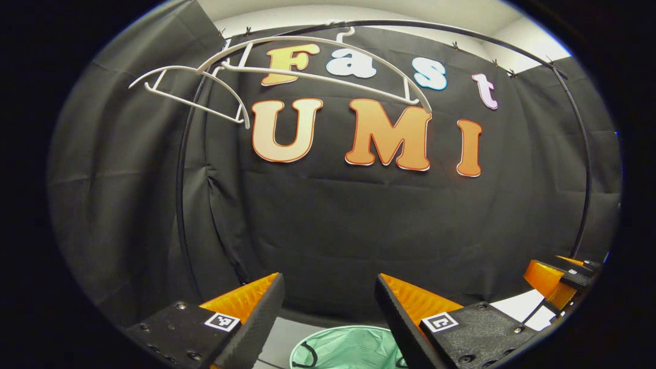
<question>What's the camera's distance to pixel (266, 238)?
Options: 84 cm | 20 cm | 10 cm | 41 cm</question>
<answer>84 cm</answer>
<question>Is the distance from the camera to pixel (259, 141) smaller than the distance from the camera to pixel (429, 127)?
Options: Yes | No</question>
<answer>No</answer>
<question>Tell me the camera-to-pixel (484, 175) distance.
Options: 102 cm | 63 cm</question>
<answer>63 cm</answer>
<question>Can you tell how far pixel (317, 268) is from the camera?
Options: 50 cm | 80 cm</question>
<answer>80 cm</answer>
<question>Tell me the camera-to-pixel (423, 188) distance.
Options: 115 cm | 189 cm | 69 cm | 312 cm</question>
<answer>69 cm</answer>
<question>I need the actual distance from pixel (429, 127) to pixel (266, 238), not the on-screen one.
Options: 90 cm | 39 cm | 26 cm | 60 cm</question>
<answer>90 cm</answer>
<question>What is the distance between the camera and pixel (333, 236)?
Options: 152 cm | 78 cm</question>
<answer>78 cm</answer>
